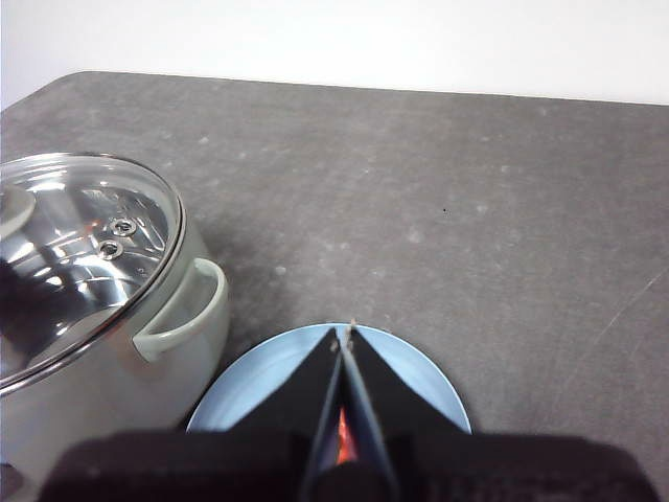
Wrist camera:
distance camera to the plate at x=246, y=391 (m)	0.374
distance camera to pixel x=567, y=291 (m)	0.428
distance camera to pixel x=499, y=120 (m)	0.654
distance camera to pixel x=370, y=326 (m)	0.420
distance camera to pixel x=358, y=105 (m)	0.727
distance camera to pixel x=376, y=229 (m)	0.513
